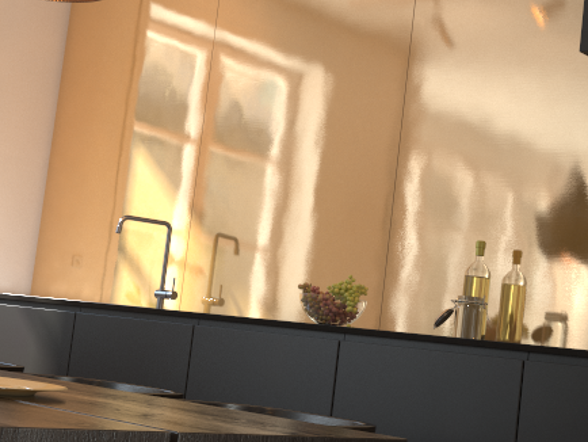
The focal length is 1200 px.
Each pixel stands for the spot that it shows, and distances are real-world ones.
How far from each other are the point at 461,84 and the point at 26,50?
2404 mm

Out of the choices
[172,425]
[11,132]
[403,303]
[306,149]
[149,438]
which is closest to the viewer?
[149,438]

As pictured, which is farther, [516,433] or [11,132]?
[11,132]

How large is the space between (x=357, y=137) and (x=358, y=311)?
93cm

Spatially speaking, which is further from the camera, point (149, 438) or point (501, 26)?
point (501, 26)

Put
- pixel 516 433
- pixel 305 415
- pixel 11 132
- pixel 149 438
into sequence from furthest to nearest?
pixel 11 132 > pixel 516 433 > pixel 305 415 > pixel 149 438

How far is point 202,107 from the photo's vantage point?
5135 mm

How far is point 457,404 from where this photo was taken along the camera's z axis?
319 centimetres

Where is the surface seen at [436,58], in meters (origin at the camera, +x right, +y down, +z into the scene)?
(0.52, -0.58, 4.31)

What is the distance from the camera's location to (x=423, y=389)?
327 cm

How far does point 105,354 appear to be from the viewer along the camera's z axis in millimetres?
4209

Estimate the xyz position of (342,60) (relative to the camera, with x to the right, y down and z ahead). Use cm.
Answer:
(19, -62, 463)

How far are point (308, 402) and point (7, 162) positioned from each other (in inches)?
104

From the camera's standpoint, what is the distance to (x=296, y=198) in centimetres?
468

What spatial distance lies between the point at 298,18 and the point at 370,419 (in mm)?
2008

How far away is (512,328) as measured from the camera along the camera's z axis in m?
3.92

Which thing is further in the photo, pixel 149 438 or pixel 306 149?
pixel 306 149

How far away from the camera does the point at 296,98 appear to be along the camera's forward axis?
4.76 m

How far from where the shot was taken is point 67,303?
439 cm

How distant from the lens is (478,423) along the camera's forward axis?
313 centimetres

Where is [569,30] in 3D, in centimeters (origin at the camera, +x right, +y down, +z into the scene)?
(92, -63, 395)

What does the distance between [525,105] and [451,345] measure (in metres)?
1.12

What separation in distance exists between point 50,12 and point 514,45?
2.61m
